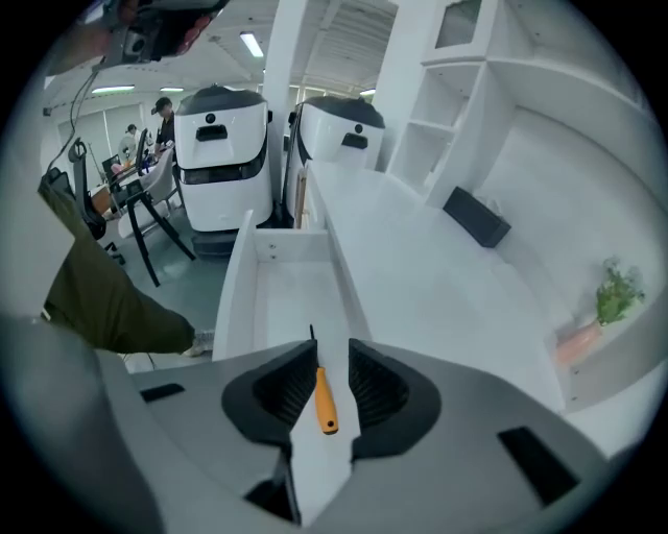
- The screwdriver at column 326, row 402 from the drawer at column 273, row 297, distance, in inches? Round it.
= 8
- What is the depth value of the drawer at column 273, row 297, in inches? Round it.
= 11
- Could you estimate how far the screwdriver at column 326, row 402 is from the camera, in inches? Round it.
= 7
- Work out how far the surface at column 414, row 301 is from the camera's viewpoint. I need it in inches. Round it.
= 8
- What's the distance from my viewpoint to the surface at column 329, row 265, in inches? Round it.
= 15
